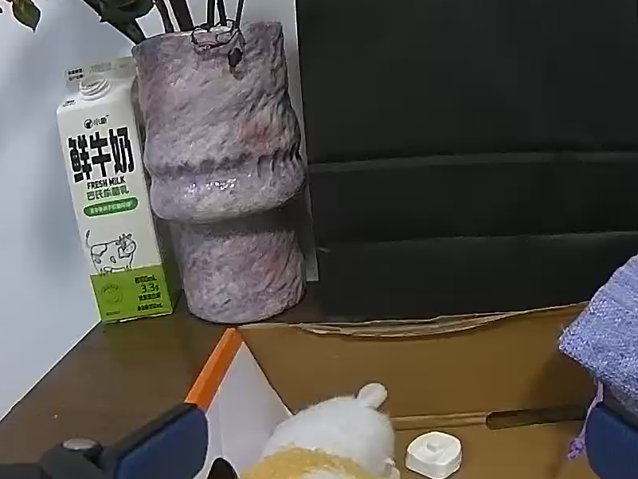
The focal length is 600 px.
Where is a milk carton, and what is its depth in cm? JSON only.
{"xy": [99, 117], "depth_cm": 45.2}
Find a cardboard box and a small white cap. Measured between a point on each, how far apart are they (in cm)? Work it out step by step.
Cardboard box: pixel (452, 373), depth ≈ 32.0 cm
Small white cap: pixel (435, 452), depth ≈ 29.4 cm
Gap across the image ≈ 3.8 cm
Depth gap = 32.0 − 29.4 = 2.6 cm
Total distance = √(gap across the image² + depth gap²) = √(3.8² + 2.6²) = 4.6 cm
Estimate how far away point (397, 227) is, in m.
0.450
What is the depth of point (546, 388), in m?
0.323
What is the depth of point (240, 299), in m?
0.479
